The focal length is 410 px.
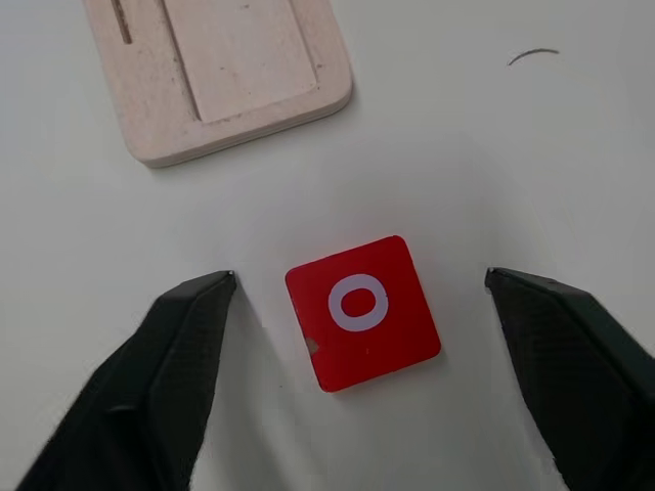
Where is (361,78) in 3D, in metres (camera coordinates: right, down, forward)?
(0.011, -0.048, 0.114)

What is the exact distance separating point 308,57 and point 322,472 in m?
0.111

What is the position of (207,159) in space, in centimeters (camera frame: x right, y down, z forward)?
(-3.2, -2.4, 11.1)

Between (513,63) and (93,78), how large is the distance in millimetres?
121

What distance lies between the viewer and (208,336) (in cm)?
8.1

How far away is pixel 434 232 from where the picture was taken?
0.365 ft

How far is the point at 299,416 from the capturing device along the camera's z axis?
0.104 meters

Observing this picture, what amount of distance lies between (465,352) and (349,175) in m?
0.057

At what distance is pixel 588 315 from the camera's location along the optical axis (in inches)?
2.72

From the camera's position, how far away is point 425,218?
0.112 meters

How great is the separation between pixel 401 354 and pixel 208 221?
0.062 m

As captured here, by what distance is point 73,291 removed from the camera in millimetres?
108

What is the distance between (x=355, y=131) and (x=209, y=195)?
44 millimetres

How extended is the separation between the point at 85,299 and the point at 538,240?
0.413ft

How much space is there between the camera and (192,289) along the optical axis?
0.082m

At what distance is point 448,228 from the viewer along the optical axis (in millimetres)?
112

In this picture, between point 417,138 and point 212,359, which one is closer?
point 212,359

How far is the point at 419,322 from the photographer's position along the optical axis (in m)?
0.101

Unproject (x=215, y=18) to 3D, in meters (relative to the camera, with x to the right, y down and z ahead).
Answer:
(-0.030, -0.063, 0.111)

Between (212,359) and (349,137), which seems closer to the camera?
(212,359)
